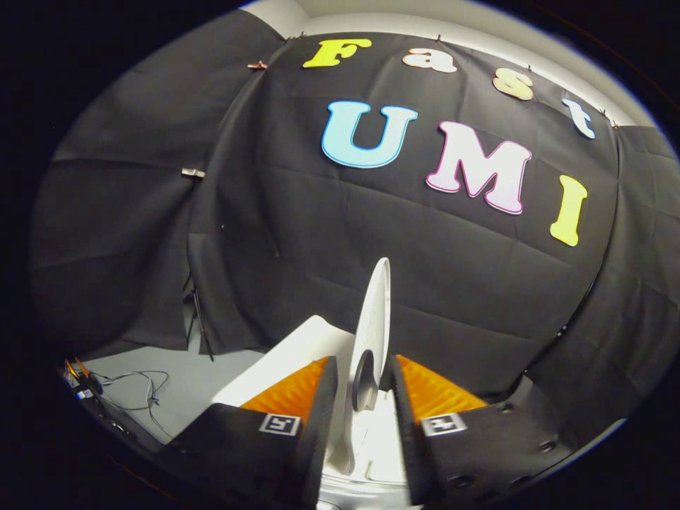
(1) In the actual world, the point at <424, 250> is how far from the point at <328, 282>?
Solution: About 0.35 m
(2) Give the pixel coordinates of a creased black cloth wall.
Solution: <333, 234>
(3) Let me know whether the point at <314, 191> is farther from the camera than 1 m.
Solution: Nope
